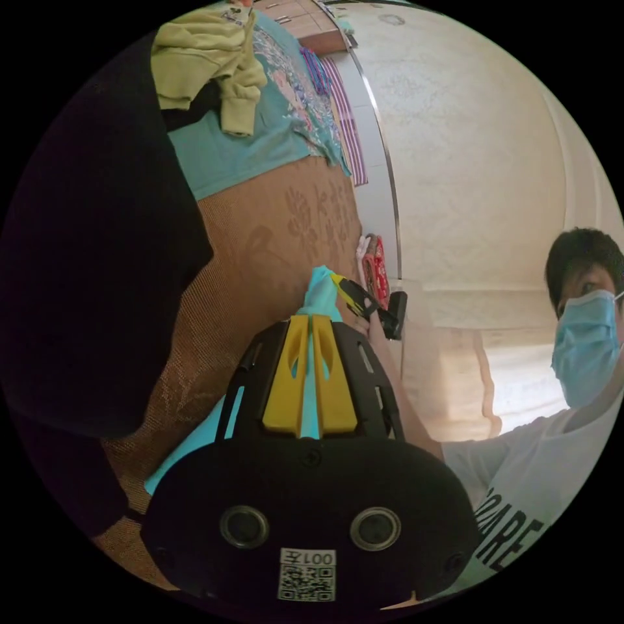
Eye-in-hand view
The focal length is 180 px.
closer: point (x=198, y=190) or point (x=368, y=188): point (x=198, y=190)
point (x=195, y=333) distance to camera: 6 inches
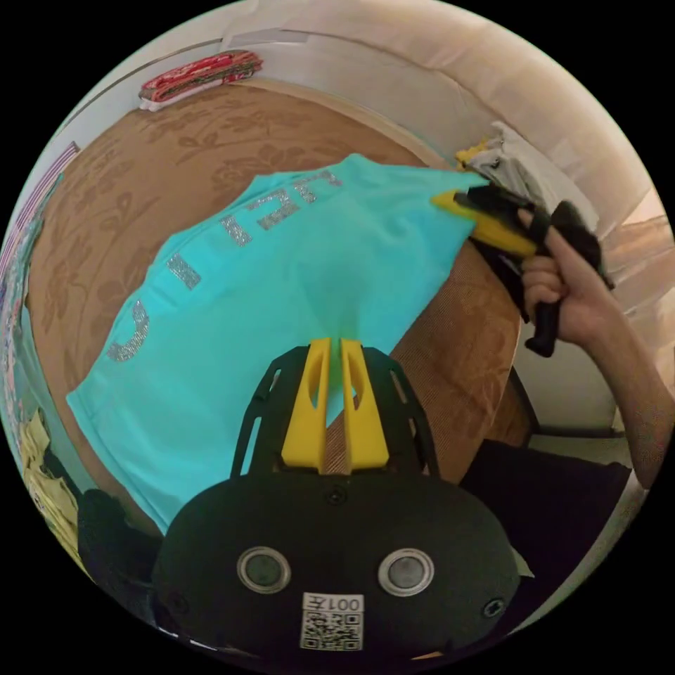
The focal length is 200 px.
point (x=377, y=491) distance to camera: 2 inches
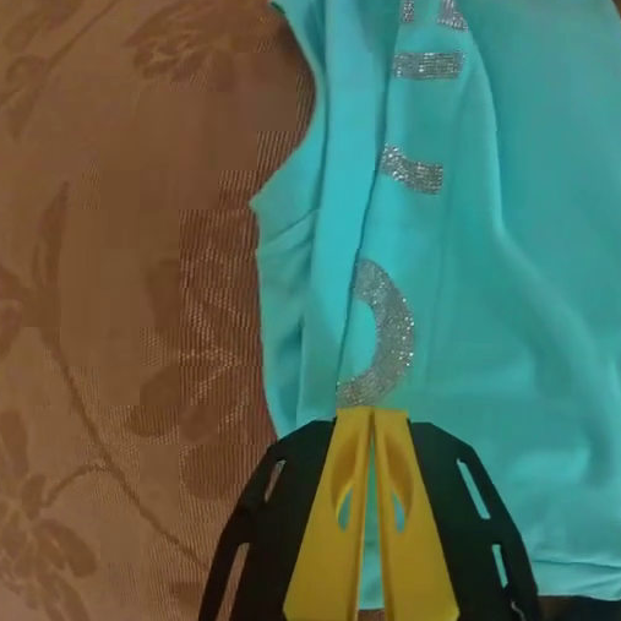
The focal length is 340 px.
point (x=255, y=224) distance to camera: 8 inches
